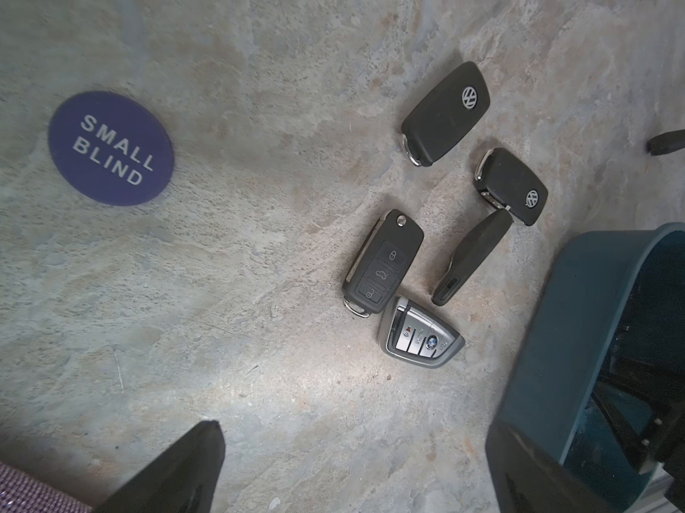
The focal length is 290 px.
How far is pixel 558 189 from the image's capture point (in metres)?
0.24

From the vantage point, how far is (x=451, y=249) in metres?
0.21

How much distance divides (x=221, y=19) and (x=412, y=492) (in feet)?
1.11

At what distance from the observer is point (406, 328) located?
0.645 ft

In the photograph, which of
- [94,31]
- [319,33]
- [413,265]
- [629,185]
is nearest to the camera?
[94,31]

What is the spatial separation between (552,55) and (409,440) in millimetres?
304

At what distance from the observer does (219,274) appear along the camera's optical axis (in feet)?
0.54

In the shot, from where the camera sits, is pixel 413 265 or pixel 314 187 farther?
pixel 413 265

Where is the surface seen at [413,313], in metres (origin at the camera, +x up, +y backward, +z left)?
(-0.038, -0.197, -0.050)

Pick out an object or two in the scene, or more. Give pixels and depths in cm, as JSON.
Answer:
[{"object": "mostly silver fob", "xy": [421, 340], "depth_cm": 20.2}, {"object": "fobs", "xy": [382, 262], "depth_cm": 17.9}, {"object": "disc", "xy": [111, 147], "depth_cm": 14.0}]

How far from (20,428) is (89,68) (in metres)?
0.17

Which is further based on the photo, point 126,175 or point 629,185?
point 629,185

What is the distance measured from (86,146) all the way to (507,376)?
0.33 metres

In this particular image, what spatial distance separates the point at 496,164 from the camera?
0.651 ft

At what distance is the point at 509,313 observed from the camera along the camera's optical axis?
245 mm

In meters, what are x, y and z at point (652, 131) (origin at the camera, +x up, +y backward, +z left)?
(0.113, -0.267, -0.300)

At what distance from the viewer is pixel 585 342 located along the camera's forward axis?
0.665 feet

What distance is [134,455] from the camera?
0.17m
